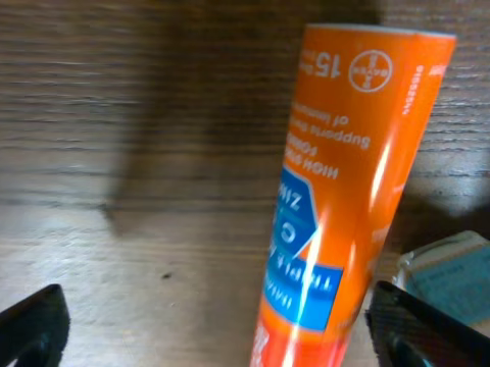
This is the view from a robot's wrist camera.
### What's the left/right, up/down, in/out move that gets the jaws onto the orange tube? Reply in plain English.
Shift 2.6 centimeters right, 6.5 centimeters up and 1.2 centimeters back.

